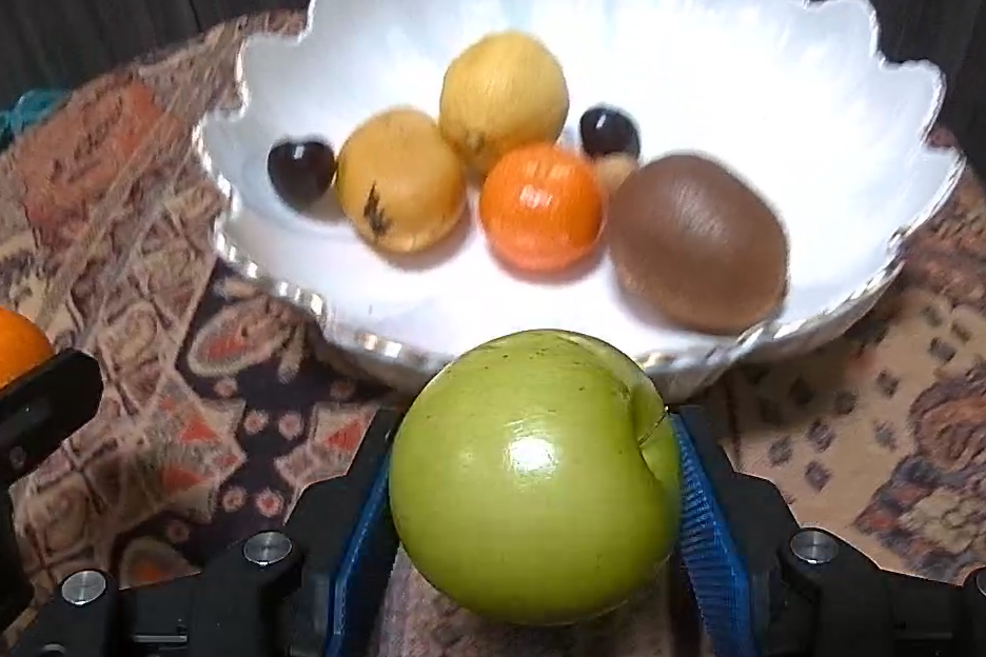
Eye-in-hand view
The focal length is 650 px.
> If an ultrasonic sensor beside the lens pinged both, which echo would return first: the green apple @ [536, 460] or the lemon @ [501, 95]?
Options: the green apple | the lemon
the green apple
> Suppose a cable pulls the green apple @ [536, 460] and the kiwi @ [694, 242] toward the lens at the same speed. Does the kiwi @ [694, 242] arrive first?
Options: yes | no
no
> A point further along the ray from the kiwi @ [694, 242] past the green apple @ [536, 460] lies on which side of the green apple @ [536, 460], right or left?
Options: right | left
left
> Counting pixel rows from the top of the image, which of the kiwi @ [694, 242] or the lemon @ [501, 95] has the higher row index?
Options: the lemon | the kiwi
the kiwi
